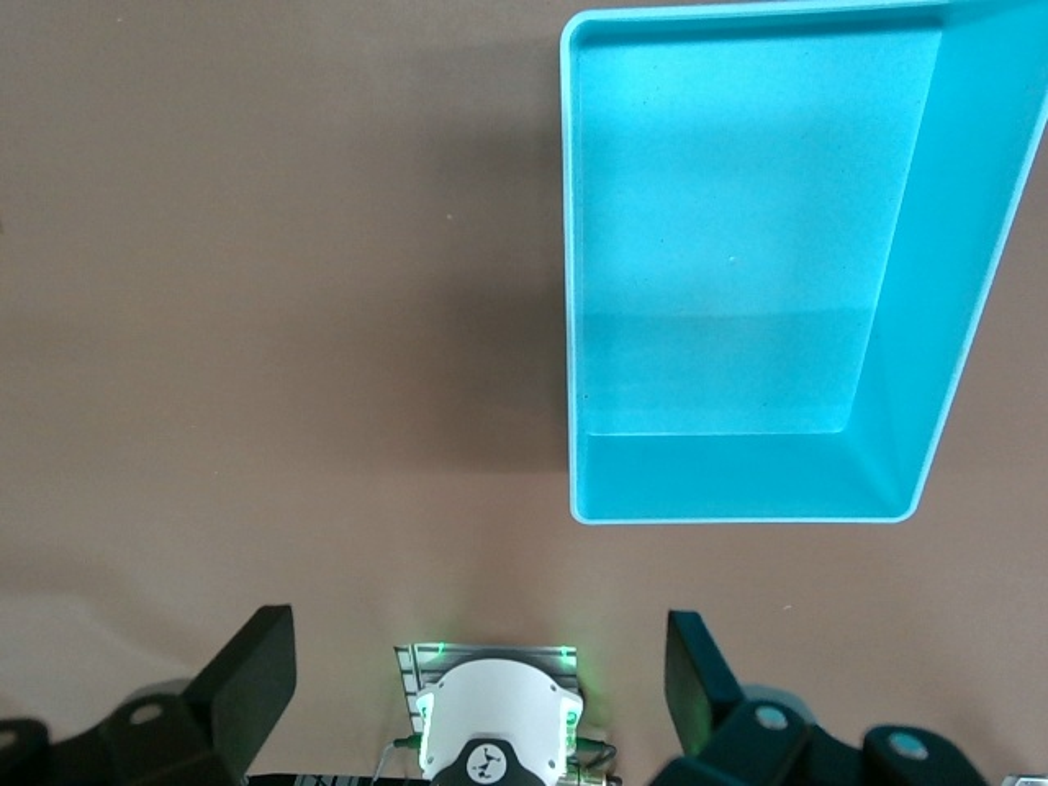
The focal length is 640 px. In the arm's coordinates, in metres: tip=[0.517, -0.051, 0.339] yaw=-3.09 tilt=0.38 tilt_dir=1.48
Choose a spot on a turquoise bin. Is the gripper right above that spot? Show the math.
Turquoise bin: at (737, 505)
Where the gripper would land: (533, 257)
Error right in the picture ≈ 0.151 m
Error up in the picture ≈ -0.156 m
Picture right, in the arm's axes = (cos(yaw), sin(yaw)) = (cos(-3.09), sin(-3.09)) = (-0.999, -0.052)
Picture up, in the arm's axes = (-sin(yaw), cos(yaw)) = (0.052, -0.999)
Move = error right × picture right + error up × picture up = 0.151 × (-0.999, -0.052) + (-0.156) × (0.052, -0.999) = (-0.159, 0.148) m
New position = tip + move = (0.517, -0.051) + (-0.159, 0.148) = (0.358, 0.097) m
Distance to move = √((-0.159)² + 0.148²) = 0.217 m
Lined up (within 0.02 m)? 0.217 ≥ 0.02, so no
